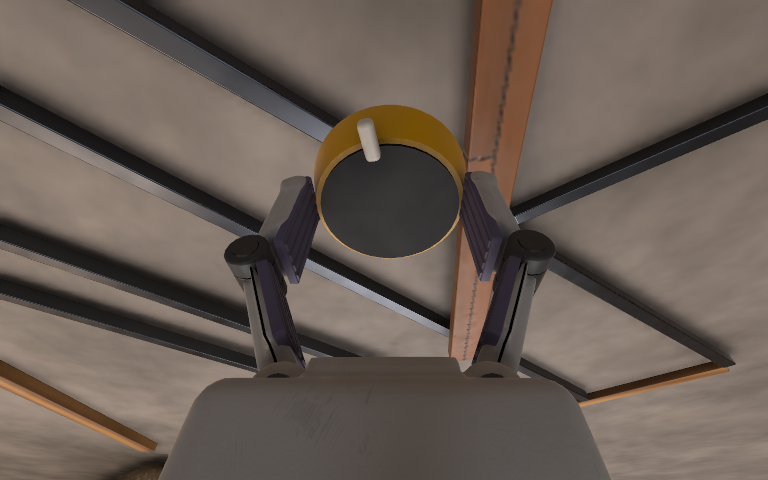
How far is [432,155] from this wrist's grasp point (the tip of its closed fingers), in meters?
0.03

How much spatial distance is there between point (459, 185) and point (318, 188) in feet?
0.21

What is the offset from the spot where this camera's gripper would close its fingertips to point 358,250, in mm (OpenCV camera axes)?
(-16, 21, 25)

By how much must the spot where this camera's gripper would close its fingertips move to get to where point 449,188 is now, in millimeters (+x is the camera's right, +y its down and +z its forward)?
(27, -8, -2)

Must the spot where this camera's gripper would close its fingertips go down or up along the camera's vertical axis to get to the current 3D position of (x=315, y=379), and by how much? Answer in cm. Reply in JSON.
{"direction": "down", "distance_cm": 4.1}

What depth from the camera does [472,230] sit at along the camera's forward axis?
0.406 ft

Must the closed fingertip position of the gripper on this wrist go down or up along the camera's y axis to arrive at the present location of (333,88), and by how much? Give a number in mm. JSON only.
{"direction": "up", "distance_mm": 99}

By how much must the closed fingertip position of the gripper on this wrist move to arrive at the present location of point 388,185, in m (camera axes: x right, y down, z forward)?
(0.000, -0.009, -0.003)

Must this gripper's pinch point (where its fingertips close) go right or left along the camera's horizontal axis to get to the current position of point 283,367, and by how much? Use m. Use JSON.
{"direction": "left", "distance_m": 0.026}

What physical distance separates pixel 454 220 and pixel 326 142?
0.07m

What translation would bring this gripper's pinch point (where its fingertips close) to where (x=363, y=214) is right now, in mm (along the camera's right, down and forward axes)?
(-12, 2, 8)

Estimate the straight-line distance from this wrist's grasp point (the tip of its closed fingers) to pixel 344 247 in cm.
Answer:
20.9

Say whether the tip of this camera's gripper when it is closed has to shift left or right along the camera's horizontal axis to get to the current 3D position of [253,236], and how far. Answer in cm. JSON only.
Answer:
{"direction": "left", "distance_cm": 4.8}

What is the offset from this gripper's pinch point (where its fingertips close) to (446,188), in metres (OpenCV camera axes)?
(0.026, -0.008, -0.002)

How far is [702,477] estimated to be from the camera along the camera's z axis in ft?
4.07

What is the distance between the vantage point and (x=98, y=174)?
275mm

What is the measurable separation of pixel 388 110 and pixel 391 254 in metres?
0.07

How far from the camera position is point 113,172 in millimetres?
253

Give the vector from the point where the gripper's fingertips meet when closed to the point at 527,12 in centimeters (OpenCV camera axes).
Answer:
(7.9, -11.4, 3.3)

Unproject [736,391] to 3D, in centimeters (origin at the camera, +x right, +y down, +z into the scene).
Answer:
(72.6, 31.2, 61.3)
